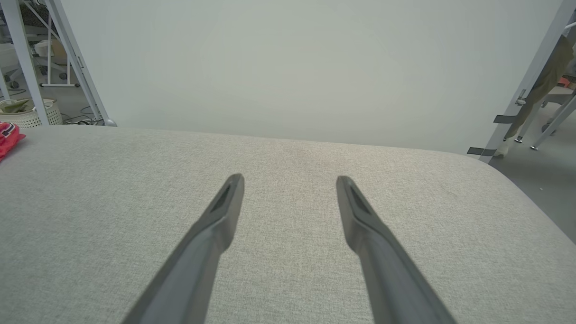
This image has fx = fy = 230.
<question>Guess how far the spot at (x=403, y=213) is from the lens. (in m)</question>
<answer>Somewhere near 0.301 m.</answer>
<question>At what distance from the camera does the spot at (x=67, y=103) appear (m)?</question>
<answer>1.596 m, roughly.</answer>
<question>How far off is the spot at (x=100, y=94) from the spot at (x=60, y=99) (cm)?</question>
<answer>Looks like 146.4 cm.</answer>
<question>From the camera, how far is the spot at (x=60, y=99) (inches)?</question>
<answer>Depth: 65.4 in.</answer>
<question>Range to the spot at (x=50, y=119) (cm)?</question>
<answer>108.6 cm, roughly.</answer>
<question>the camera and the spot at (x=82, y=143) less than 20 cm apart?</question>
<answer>No</answer>
